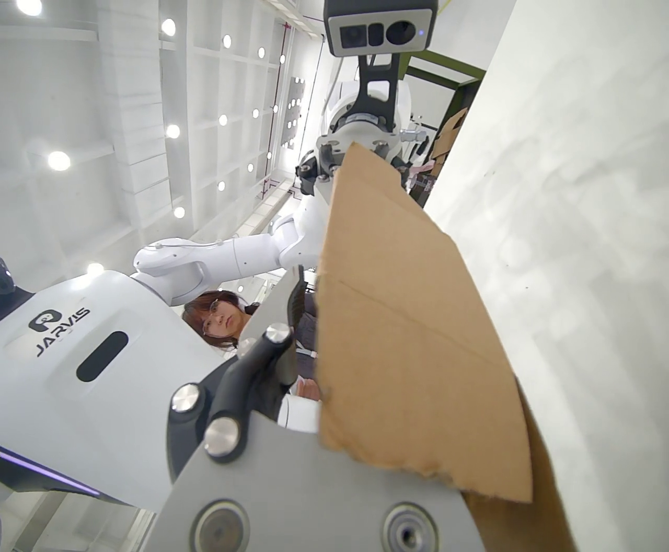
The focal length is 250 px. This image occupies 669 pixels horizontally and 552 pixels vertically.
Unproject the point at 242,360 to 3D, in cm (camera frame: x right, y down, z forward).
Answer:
(-2.6, 2.9, 7.7)

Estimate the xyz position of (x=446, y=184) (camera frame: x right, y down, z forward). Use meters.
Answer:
(0.267, -0.179, 0.540)

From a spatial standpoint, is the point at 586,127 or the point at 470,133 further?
the point at 470,133

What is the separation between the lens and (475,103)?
0.474m

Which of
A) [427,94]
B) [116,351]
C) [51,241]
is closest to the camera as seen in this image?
[116,351]

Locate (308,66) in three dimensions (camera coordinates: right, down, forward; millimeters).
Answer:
(-435, -5249, 6368)

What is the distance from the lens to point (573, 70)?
238 mm

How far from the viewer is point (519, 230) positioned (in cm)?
28.2

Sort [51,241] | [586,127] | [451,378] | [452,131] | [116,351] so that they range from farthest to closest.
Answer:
1. [51,241]
2. [452,131]
3. [116,351]
4. [586,127]
5. [451,378]

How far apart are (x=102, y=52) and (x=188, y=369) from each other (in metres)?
4.792

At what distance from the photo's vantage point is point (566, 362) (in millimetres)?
186

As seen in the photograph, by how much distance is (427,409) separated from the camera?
63 millimetres

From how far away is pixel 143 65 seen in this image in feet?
11.536

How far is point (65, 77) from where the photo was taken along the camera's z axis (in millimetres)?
2783

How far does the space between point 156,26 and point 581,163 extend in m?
5.494

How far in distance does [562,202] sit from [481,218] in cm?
13.9

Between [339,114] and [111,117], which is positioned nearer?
[339,114]

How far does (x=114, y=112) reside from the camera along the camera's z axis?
3480 millimetres

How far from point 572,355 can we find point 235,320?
94.2cm

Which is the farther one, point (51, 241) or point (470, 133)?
point (51, 241)

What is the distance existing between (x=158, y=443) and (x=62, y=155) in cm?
466.1

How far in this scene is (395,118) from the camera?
0.242m

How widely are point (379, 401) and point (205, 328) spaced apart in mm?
975
